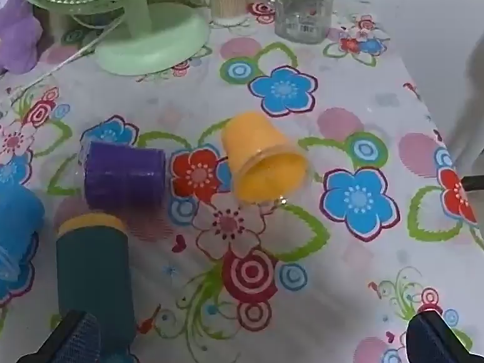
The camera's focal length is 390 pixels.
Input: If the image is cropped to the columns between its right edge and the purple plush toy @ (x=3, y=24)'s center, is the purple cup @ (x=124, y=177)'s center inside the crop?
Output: yes
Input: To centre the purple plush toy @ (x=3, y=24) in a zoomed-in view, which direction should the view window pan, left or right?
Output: left
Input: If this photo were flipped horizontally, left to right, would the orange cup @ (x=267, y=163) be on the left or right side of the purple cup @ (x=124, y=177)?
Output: left
